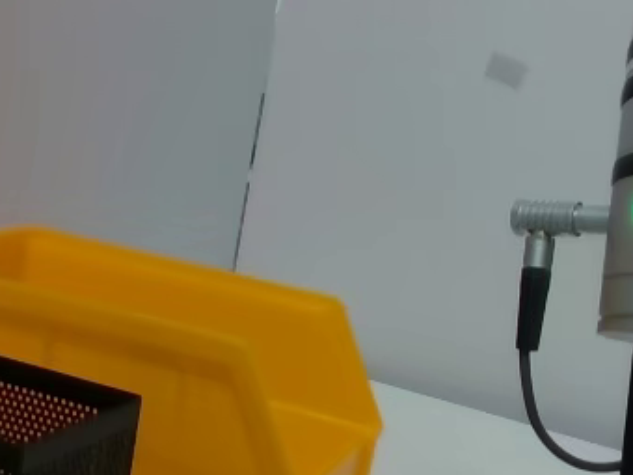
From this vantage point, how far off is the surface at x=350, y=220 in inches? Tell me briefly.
Close to 37 inches.

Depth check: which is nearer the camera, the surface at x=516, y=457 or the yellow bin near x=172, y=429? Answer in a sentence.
I'd say the yellow bin near x=172, y=429.

